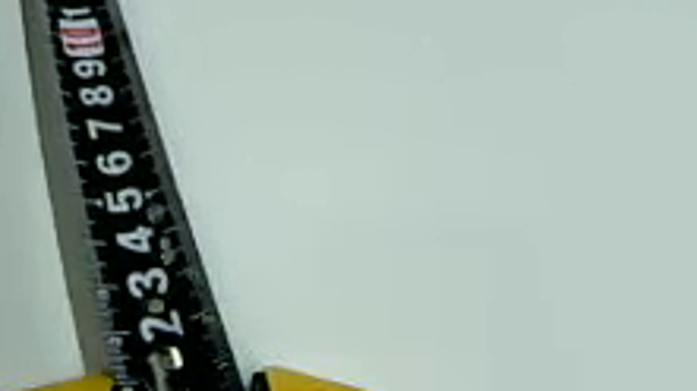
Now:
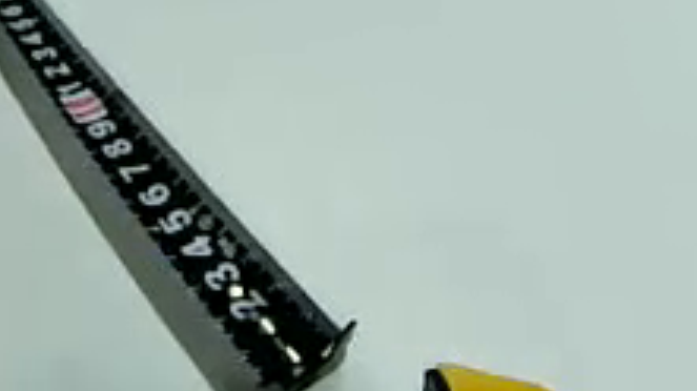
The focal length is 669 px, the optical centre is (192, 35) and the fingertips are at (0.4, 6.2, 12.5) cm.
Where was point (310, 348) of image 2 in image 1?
out of view
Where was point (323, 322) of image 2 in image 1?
[232, 379]
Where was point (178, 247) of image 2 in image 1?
[113, 233]
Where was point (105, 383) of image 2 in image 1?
out of view
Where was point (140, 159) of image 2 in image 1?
[116, 116]
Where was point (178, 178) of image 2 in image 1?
[147, 151]
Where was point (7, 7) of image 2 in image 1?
out of view
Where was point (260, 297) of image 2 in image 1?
[178, 323]
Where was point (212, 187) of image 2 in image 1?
[176, 176]
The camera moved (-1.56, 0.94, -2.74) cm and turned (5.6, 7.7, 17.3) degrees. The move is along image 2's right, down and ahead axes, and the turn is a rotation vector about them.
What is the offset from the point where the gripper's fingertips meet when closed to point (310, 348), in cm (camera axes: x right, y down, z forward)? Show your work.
Same point in image 1: out of view, so can't triangulate
Depth ≈ 13.4 cm
Right of the camera ≈ 2.6 cm
Down from the camera ≈ 6.9 cm
Offset = (right, down, depth) - fingertips = (2.6, 6.9, 13.4) - (0.4, 6.2, 12.5) = (2.2, 0.7, 0.9) cm
Between the fingers? maybe
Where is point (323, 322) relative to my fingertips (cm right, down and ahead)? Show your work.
Same point in image 1: (232, 379)
Lens distortion: significant, but it mostly cancels in the depth
With the camera's turn undone = (232, 379) rotated by (-5.6, -7.7, -17.3) degrees = (258, 446)
Disparity in y = 446 - 322 = 124 px
Pixels from centre = 446 - 35 = 411 px
Depth = (focal length * move down - pixels from centre * move ahead) / disparity = (669 * 0.94 - 411 * (-2.74)) / 124 = (628.86 - (-1126.14)) / 124 = 1755 / 124 = 14.2 cm
Right of the camera ≈ 3.0 cm
Down from the camera ≈ 6.6 cm
Offset = (right, down, depth) - fingertips = (3.0, 6.6, 14.2) - (0.4, 6.2, 12.5) = (2.6, 0.4, 1.7) cm
Between the fingers? no
